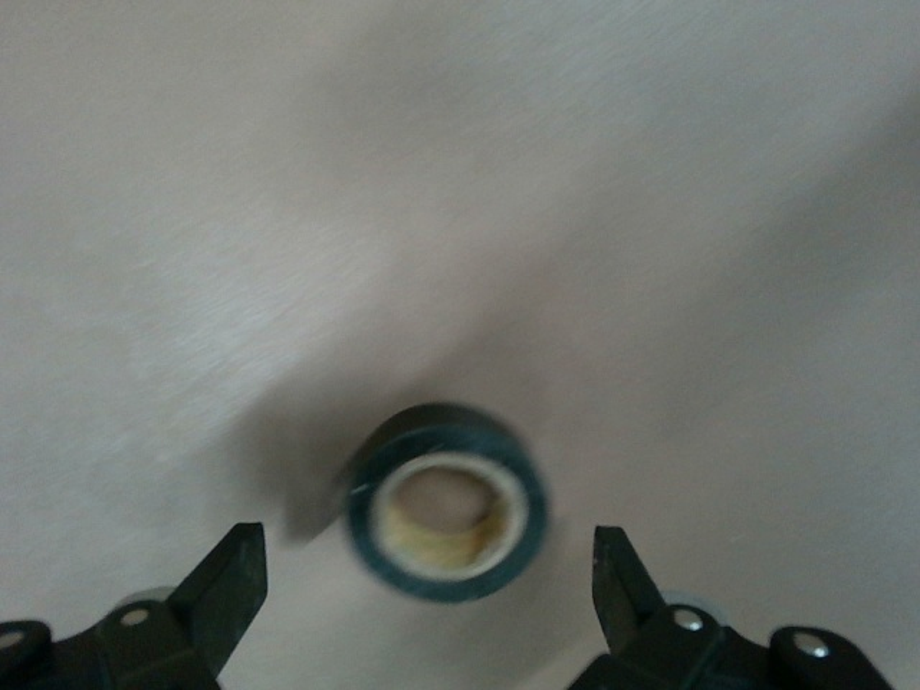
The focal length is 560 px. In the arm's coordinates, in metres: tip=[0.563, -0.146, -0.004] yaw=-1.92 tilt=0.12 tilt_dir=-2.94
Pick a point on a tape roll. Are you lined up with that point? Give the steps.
Tape roll: at (447, 502)
Spot straight below the gripper: (429, 561)
Offset right in the image ≈ 0.006 m
Offset up in the image ≈ 0.019 m
Image right, in the arm's axes = (cos(yaw), sin(yaw)) = (cos(-1.92), sin(-1.92)) = (-0.342, -0.940)
Image up, in the arm's axes = (-sin(yaw), cos(yaw)) = (0.940, -0.342)
Move = offset right × image right + offset up × image up = 0.006 × (-0.342, -0.940) + 0.019 × (0.940, -0.342) = (0.016, -0.012) m
New position = tip + move = (0.563, -0.146) + (0.016, -0.012) = (0.579, -0.158) m
Length of the move = √(0.016² + (-0.012)²) = 0.02000 m
Lined up (within 0.02 m)? 0.02000 ≥ 0.02, so no
